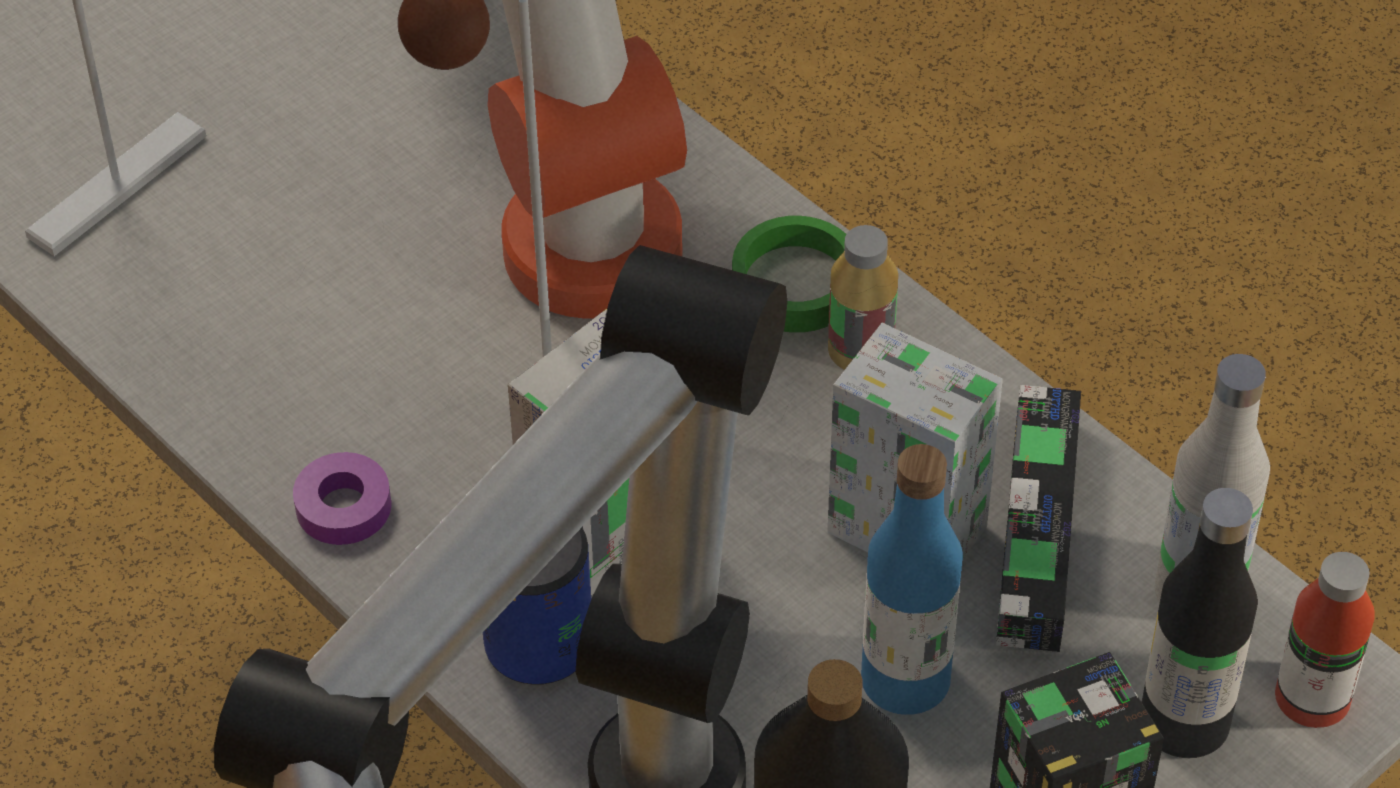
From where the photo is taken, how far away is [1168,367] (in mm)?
3379

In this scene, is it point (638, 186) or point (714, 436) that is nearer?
point (714, 436)

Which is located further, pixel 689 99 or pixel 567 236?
pixel 689 99

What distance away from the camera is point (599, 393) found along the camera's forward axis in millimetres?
1732

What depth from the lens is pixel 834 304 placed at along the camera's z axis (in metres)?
2.212

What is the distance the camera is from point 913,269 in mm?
3473

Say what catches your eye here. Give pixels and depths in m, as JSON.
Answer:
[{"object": "box", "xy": [1039, 519], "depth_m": 2.118}]

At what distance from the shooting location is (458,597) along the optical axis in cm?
172.5

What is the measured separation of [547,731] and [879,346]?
13.21 inches

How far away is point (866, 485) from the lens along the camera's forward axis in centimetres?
209.3

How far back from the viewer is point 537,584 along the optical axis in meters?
1.998

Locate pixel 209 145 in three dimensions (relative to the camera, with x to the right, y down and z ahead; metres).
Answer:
(-0.378, -0.192, 2.402)

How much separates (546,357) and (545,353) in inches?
2.11

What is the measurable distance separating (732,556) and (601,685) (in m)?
0.279

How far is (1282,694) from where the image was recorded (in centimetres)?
205.3

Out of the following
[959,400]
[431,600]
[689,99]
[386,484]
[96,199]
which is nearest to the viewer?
[431,600]

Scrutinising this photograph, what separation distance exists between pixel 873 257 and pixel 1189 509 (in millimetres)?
298

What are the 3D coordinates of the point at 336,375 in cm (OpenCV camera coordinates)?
(-26.3, -1.3, 225.4)
